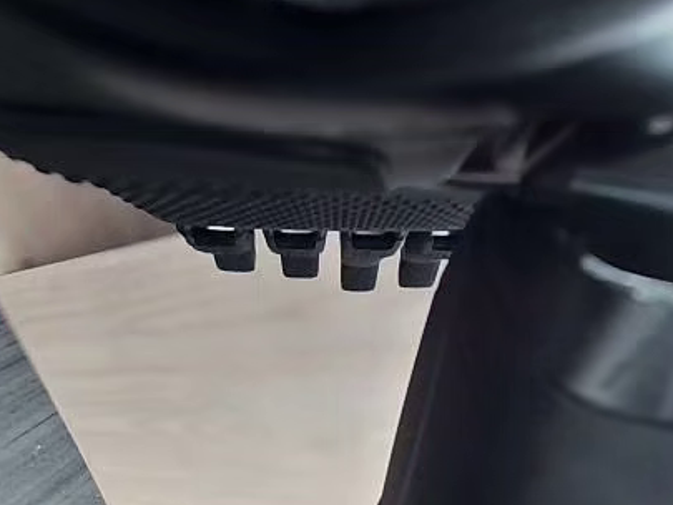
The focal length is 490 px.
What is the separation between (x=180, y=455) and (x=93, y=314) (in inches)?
8.21

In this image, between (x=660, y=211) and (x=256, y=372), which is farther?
(x=256, y=372)

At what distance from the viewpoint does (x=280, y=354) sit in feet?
1.602

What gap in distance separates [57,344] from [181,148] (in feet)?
2.267

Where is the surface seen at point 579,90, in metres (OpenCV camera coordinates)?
(0.021, -0.014, 0.046)

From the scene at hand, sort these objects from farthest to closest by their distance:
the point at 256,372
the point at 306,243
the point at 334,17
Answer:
1. the point at 256,372
2. the point at 306,243
3. the point at 334,17

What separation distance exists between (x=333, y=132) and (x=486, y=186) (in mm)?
18

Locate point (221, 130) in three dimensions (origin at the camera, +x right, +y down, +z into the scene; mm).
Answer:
(-12, -12, 53)

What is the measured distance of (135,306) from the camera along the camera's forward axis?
55.1 cm

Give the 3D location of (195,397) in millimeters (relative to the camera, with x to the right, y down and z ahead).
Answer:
(-167, 170, 561)

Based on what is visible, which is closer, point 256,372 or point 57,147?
point 57,147

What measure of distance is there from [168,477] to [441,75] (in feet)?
2.347

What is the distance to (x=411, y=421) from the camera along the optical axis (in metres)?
0.060

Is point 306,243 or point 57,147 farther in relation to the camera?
point 306,243

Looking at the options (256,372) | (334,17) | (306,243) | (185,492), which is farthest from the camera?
(185,492)

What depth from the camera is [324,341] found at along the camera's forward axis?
461 millimetres

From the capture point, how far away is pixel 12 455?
2.110 ft

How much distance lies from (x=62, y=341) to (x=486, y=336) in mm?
698

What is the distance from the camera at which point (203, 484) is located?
61.1cm

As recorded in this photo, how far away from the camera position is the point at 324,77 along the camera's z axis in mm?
47

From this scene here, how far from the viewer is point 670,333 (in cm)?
4.0

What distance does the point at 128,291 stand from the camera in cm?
54.7

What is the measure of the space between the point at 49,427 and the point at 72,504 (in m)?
0.124
